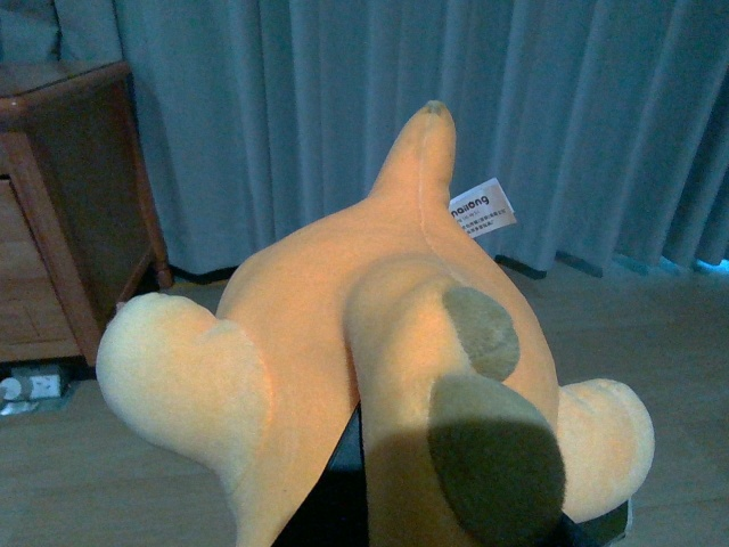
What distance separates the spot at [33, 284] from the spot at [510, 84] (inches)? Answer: 34.8 inches.
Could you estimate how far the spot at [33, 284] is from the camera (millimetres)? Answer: 645 millimetres.
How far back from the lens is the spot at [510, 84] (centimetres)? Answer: 87.8 centimetres.
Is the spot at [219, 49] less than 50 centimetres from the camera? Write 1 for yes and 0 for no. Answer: 0
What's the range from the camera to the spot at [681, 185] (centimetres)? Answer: 100.5 centimetres.
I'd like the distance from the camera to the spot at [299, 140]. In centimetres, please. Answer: 91.8 centimetres.
